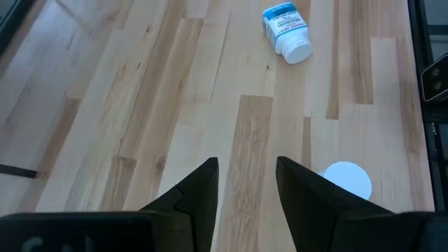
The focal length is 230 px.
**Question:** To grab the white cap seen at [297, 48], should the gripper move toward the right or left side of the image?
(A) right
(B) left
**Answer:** (A) right

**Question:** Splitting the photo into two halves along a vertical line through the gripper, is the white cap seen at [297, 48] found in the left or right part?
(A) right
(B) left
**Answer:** (A) right

